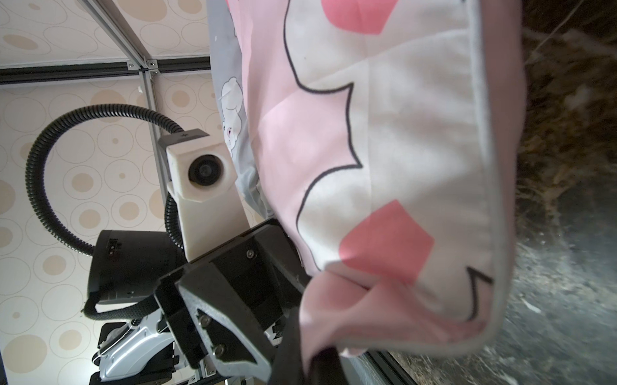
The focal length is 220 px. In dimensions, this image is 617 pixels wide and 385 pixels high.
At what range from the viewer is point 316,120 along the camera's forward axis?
0.085 meters

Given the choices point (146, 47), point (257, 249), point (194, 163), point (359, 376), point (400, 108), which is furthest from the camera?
point (146, 47)

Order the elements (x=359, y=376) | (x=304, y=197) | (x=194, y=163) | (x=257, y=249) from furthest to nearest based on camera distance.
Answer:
(x=359, y=376) → (x=257, y=249) → (x=194, y=163) → (x=304, y=197)

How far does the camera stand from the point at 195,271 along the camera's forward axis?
5.56 inches

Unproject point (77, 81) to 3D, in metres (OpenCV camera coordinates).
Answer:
(-0.732, -0.328, 0.696)

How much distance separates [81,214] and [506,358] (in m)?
1.008

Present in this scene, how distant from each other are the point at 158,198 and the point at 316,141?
836 mm

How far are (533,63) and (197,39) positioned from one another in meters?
0.841

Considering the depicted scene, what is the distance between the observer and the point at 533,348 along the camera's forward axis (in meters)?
0.129

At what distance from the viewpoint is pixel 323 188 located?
8.7cm

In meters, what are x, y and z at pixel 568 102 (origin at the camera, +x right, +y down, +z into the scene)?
(0.114, -0.037, 0.097)

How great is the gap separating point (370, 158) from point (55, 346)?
1.054 m

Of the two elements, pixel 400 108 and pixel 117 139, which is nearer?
pixel 400 108

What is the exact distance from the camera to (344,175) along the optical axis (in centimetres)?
7.9

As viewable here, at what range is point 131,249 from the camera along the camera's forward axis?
7.59 inches

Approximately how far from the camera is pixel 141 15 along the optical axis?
577 millimetres

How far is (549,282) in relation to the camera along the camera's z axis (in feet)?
0.381

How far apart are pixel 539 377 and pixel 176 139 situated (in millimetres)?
257

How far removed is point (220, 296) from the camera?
125 millimetres

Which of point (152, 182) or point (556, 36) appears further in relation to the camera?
point (152, 182)

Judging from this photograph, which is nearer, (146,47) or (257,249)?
(257,249)

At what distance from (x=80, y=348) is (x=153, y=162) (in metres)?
0.564

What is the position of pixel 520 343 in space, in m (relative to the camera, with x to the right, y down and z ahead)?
(0.130, 0.087, 0.137)
